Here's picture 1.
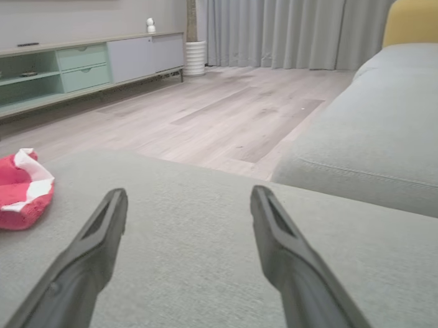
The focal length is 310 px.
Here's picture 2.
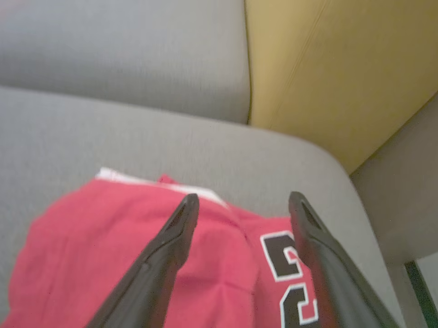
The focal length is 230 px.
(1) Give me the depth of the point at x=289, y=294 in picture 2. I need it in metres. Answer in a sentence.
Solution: The point at x=289, y=294 in picture 2 appears at a camera distance of 0.17 m.
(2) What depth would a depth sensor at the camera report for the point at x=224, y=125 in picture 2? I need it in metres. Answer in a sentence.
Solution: The camera is separated from the point at x=224, y=125 in picture 2 by 0.36 m.
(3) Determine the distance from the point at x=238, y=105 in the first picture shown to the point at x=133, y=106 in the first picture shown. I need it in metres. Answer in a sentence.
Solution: From the point at x=238, y=105 in the first picture shown to the point at x=133, y=106 in the first picture shown it is 0.82 m.
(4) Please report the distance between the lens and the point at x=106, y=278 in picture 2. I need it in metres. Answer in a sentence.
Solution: Along the camera's viewing axis, the point at x=106, y=278 in picture 2 is 0.14 m out.
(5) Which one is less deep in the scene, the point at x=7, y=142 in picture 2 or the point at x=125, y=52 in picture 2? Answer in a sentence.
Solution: From the camera's viewpoint, the closer of the point at x=7, y=142 in picture 2 and the point at x=125, y=52 in picture 2 is the point at x=7, y=142 in picture 2.
